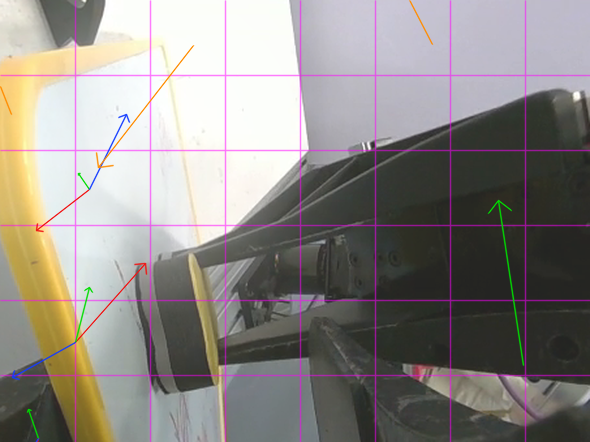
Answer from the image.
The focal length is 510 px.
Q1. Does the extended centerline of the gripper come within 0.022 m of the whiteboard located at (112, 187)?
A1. no

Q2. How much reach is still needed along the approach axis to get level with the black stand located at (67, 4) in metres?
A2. 0.212 m

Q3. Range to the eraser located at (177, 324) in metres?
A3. 0.146 m

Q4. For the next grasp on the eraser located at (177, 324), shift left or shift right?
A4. left

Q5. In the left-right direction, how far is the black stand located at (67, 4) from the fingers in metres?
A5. left: 0.092 m

